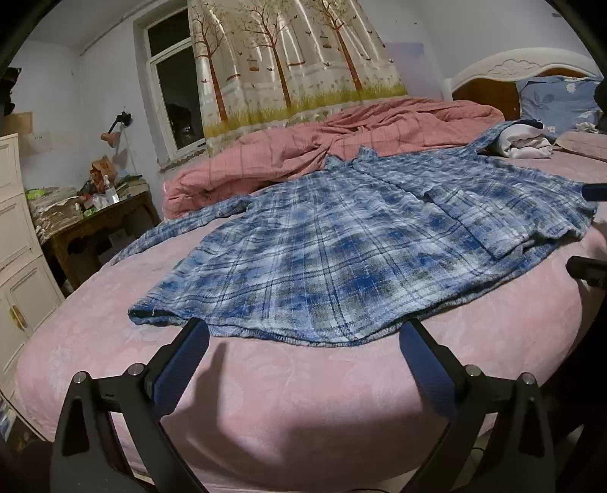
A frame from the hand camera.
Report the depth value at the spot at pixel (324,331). Looks like 11.6 cm.
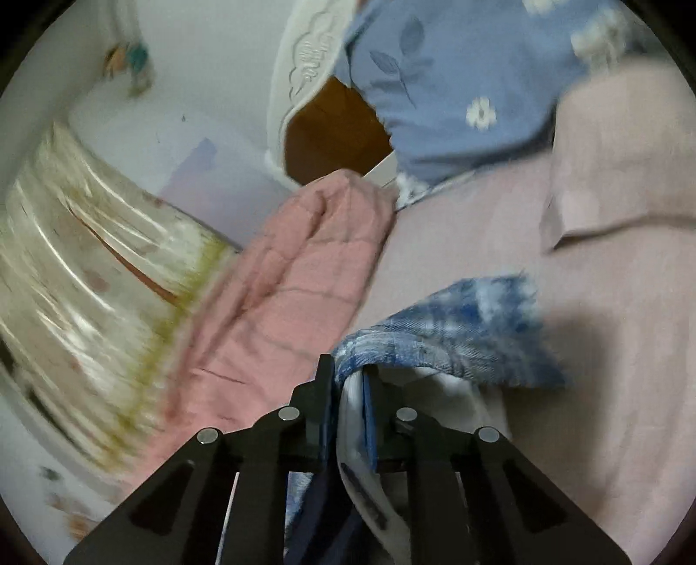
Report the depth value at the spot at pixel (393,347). Looks like 11.4 cm.
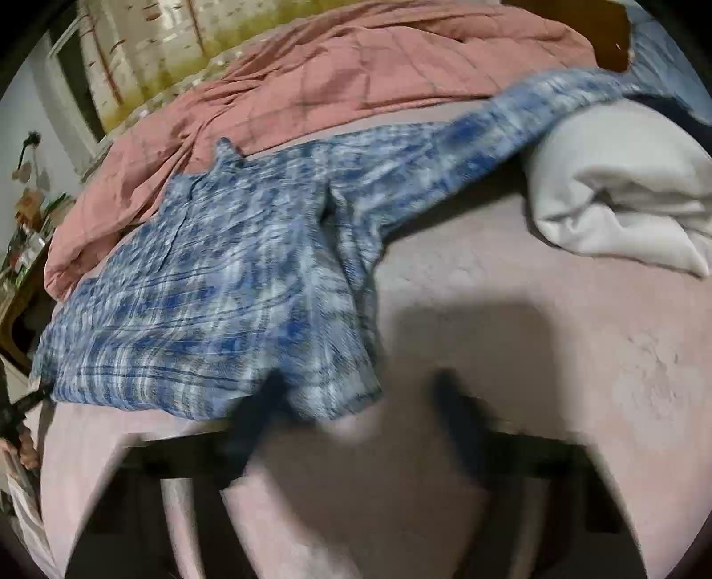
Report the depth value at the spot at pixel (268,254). Looks like 21.1 cm.
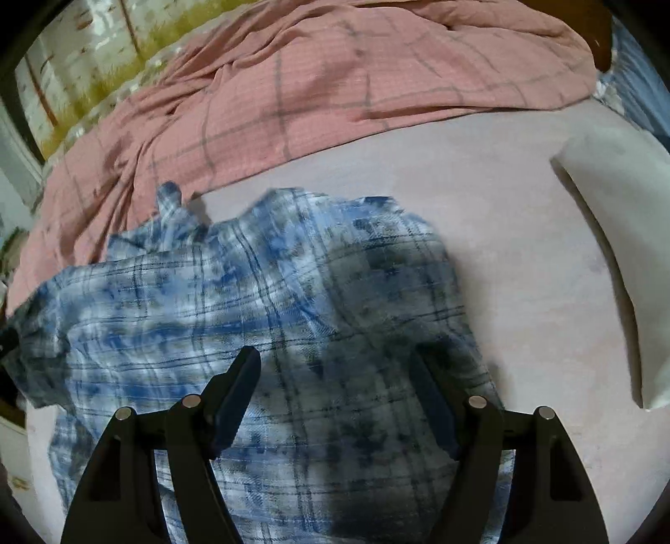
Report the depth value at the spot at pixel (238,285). Looks like 18.7 cm.
